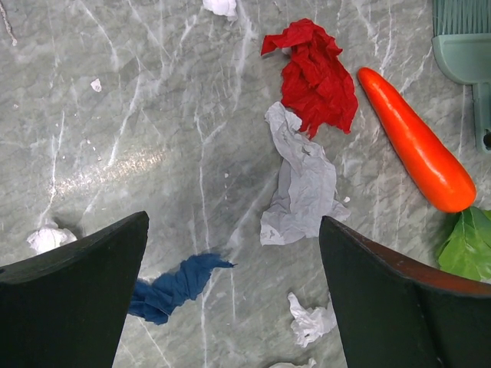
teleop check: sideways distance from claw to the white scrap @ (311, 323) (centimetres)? About 6.8 cm right.
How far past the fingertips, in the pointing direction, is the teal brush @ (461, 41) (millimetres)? 249 mm or so.
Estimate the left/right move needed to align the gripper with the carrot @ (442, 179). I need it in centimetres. My estimate is 19.8 cm right.
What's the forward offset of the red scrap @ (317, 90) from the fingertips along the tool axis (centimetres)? 15.1 cm from the fingertips.
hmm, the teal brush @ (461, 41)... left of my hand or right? Right for the teal brush @ (461, 41).
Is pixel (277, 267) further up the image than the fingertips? No.
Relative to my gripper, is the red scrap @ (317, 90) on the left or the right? Right.
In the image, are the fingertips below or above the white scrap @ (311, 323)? The fingertips appear above the white scrap @ (311, 323) in the image.
